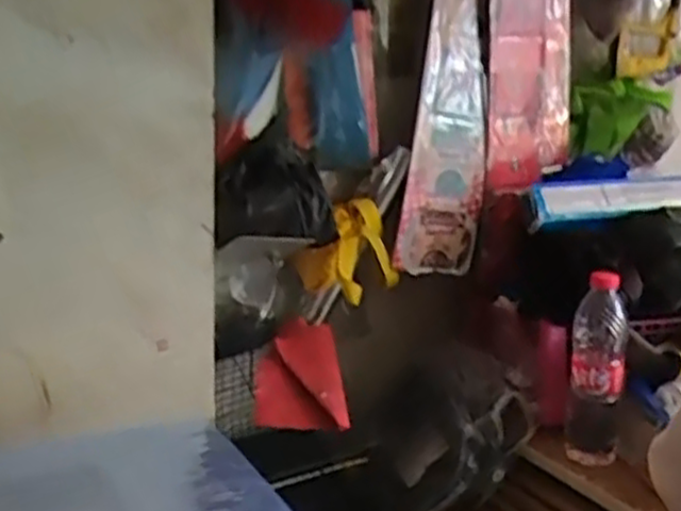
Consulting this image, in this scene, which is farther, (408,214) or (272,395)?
(408,214)

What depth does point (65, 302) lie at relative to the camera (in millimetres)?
999

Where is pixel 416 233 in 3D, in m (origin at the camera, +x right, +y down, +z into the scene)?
(0.112, -0.032, 1.235)

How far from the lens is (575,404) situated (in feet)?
3.483

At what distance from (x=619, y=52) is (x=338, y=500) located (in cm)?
86.6

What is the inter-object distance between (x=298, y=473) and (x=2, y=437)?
35.7 centimetres

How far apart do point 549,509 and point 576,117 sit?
2.209 feet

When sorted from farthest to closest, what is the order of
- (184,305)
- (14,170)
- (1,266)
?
(184,305)
(1,266)
(14,170)

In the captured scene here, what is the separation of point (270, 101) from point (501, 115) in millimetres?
381

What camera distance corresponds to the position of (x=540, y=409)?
3.545 feet

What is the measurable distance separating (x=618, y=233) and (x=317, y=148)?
0.447 meters

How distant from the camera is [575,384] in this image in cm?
103.5

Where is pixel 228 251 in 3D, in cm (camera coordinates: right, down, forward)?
(-14.2, -0.5, 106.3)

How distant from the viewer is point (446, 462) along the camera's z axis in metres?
1.115

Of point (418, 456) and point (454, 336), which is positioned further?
point (454, 336)

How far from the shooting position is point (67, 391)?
96.5 cm

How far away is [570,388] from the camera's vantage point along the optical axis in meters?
1.074

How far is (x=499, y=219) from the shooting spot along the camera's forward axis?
1306 millimetres

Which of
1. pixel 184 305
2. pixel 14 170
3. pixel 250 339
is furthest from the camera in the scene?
pixel 250 339

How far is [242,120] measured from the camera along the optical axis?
1070mm

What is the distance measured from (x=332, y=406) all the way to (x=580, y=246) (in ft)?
1.459

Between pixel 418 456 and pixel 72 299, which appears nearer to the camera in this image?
pixel 72 299

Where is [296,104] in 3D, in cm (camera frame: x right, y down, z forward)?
(-5.9, -20.3, 113.4)
